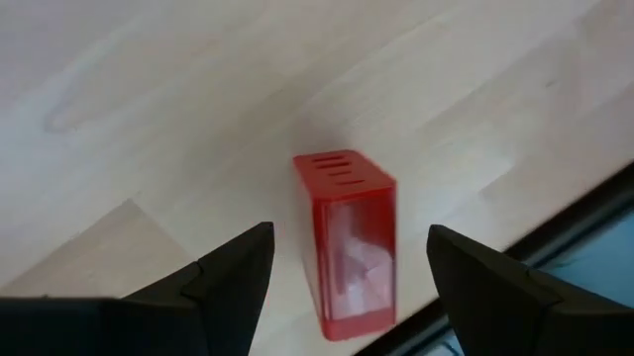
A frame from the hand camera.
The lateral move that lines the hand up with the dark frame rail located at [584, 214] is 13.7 centimeters right.
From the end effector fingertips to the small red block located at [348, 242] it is 0.9 centimeters.
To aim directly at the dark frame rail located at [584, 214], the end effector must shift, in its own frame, down.
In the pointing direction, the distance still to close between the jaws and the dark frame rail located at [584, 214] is 6.4 centimeters.
